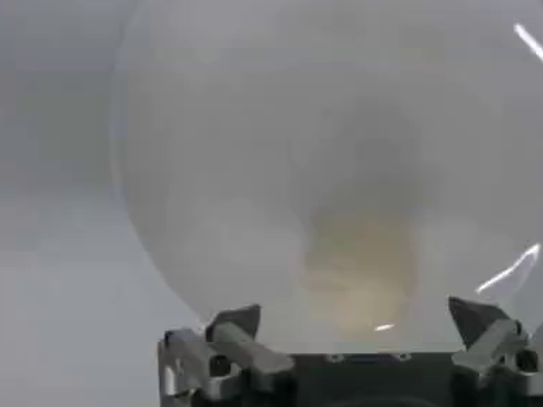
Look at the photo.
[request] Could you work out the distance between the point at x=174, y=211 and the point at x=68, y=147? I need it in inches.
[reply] 2.8in
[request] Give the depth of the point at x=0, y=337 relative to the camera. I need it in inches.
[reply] 12.0in
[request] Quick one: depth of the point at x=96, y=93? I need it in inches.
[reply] 11.5in
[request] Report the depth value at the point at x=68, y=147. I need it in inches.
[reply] 11.6in
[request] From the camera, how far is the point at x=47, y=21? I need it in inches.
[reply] 11.2in
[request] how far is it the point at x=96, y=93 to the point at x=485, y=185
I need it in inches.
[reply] 10.7in
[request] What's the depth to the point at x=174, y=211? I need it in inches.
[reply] 11.8in
